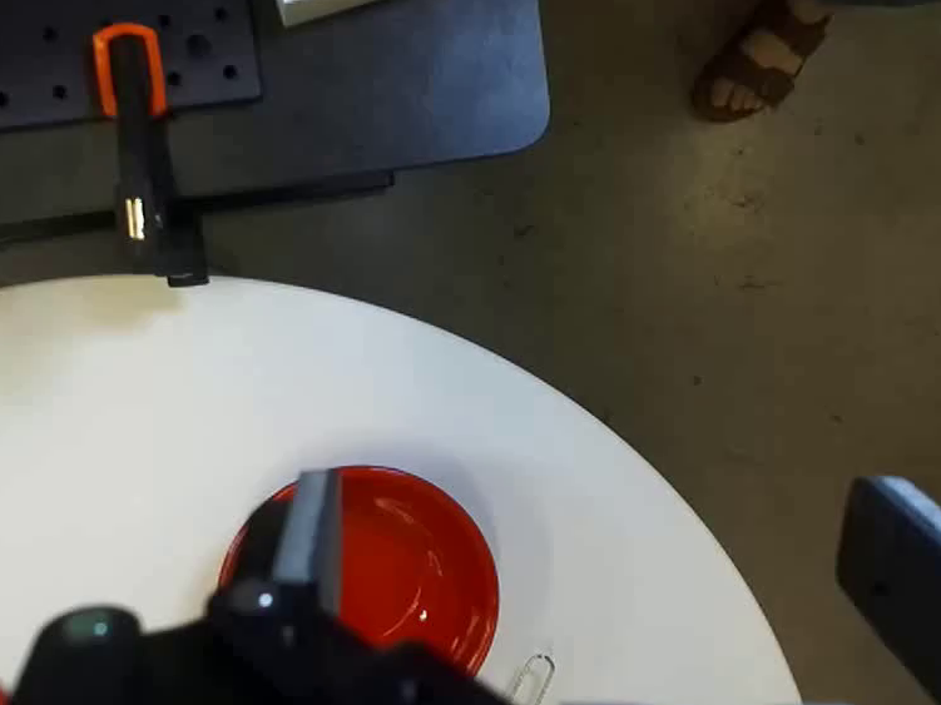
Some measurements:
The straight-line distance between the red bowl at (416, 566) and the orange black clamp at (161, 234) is 0.271 m.
